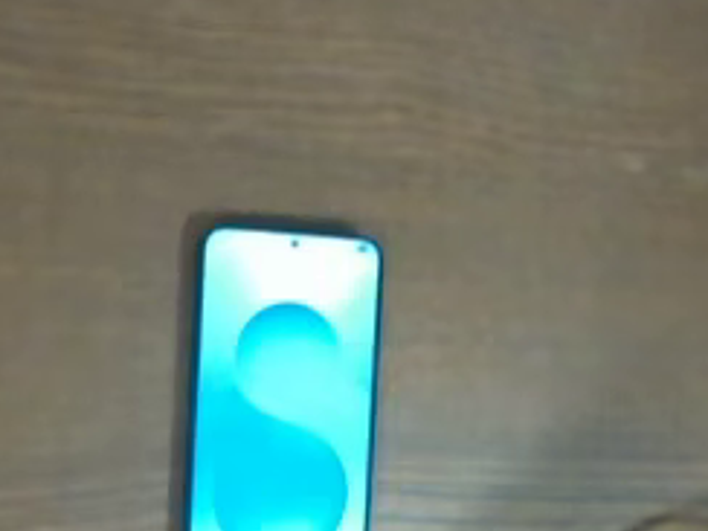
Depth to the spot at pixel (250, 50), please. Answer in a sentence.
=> The spot at pixel (250, 50) sits about 38.2 cm away.
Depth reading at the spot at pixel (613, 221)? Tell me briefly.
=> Looks like 44.6 cm.
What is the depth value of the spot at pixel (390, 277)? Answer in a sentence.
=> It's about 39.9 cm away.
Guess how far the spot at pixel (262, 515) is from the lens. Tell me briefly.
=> Around 35.8 cm.
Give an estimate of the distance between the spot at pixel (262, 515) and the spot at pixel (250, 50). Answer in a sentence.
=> It's about 18.3 cm.
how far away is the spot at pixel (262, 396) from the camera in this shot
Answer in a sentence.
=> The depth is 36.2 cm.
